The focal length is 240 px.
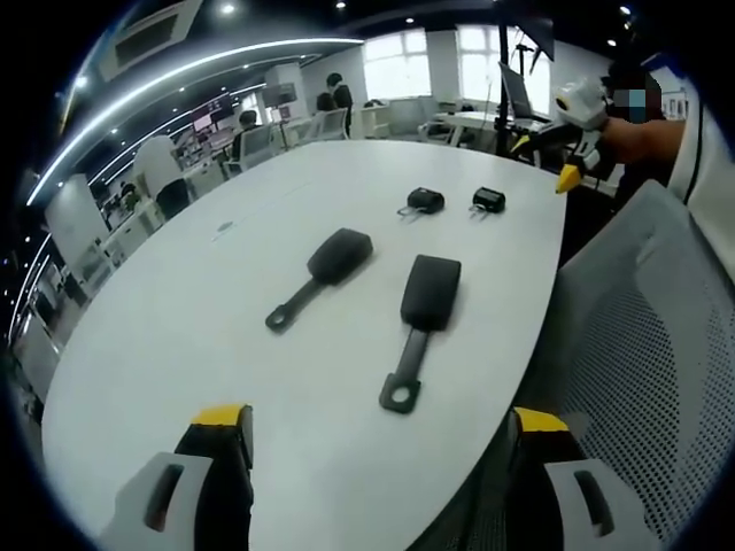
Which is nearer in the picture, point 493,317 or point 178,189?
point 493,317

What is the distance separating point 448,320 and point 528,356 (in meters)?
0.087

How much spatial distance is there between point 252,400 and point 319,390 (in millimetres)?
69

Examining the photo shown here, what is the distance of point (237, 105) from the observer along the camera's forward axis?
2.657m

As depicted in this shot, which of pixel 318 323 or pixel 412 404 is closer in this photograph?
pixel 412 404

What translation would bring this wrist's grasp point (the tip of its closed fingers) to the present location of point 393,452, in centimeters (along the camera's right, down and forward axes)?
(0.9, 6.2, 3.8)

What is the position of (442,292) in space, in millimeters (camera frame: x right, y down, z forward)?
(61, 1, 221)

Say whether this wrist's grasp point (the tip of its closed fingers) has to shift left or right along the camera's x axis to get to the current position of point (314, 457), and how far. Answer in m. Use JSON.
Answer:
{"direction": "left", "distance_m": 0.052}

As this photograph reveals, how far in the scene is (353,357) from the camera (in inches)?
8.39

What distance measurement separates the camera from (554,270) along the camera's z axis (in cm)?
25.4

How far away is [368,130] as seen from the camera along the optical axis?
8.994 feet

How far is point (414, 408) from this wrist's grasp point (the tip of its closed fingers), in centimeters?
7.4

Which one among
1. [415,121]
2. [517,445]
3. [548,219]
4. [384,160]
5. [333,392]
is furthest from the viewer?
[415,121]

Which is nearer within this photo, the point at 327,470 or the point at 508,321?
the point at 327,470

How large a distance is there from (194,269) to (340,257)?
0.298 m

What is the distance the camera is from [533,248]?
0.940ft

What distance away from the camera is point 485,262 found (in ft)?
0.908

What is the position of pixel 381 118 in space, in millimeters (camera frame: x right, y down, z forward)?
(67, -2312, 2690)

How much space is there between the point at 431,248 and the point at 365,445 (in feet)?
0.780

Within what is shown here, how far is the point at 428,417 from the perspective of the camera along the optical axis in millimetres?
169

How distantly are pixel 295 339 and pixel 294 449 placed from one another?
11.0 centimetres

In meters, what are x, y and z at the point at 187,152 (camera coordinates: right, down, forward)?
(-2.950, -2.168, 2.475)

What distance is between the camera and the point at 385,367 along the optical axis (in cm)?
20.3

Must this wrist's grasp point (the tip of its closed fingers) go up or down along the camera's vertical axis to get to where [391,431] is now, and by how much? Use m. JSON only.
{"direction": "down", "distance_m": 0.049}

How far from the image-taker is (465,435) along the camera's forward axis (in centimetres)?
15.4

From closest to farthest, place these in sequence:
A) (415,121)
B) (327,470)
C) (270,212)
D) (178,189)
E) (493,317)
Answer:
(327,470), (493,317), (270,212), (178,189), (415,121)

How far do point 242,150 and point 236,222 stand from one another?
1.721 meters
